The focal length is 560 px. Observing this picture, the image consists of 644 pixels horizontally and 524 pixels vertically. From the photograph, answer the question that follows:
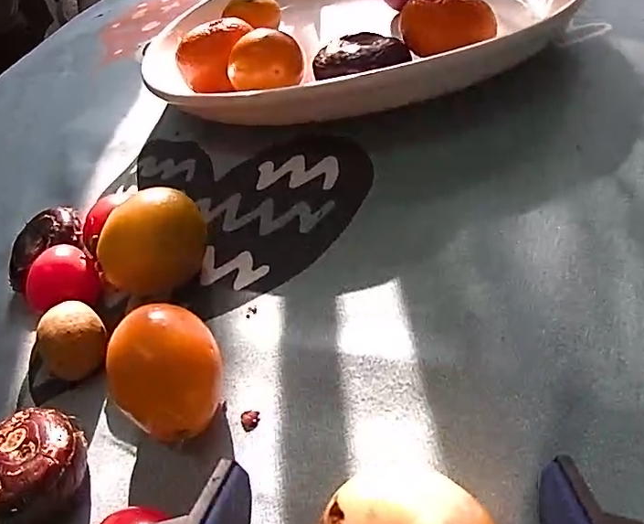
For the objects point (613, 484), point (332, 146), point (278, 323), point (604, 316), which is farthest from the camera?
point (332, 146)

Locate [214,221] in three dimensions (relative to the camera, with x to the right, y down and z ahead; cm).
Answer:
(-4.5, -1.7, 23.3)

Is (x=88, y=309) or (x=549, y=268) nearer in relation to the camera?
(x=549, y=268)

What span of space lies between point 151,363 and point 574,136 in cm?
17.6

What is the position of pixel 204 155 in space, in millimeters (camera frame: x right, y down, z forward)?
(-59, -53, 271)

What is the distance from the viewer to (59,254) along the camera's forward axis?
0.681 ft

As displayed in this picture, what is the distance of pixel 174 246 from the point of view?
192 millimetres

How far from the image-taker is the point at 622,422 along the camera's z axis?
121mm

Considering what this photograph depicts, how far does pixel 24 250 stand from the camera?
0.23m

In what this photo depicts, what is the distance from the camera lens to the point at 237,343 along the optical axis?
182 mm

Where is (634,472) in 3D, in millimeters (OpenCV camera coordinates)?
(73, 49, 111)

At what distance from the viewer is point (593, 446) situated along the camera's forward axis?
0.12m

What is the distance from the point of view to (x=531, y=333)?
0.15m

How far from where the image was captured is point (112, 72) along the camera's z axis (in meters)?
0.41

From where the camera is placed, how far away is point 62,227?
232 mm

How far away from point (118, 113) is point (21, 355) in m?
0.19

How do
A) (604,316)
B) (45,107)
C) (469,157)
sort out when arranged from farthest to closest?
(45,107)
(469,157)
(604,316)

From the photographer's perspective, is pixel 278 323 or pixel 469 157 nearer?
pixel 278 323

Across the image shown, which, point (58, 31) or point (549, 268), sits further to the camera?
point (58, 31)

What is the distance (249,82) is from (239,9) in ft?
0.31

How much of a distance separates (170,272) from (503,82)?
17.3 cm

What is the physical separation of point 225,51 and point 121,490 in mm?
213

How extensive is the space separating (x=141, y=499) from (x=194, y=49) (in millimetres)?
220
